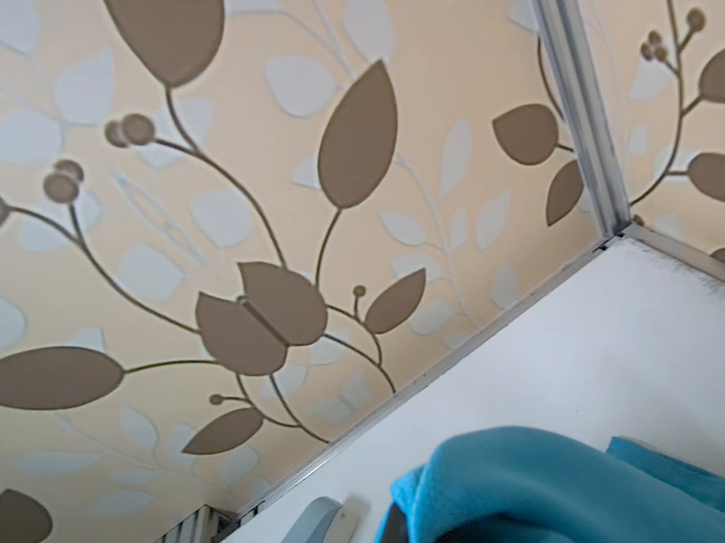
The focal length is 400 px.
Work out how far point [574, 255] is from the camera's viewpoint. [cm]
57.6 cm, roughly.
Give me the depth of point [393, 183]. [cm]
Maybe 48.6 cm.
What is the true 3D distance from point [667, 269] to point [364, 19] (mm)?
approx 413 mm
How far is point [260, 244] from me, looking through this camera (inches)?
About 19.2 in.
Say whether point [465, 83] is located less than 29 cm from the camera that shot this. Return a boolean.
false
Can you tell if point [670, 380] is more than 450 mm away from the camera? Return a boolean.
false
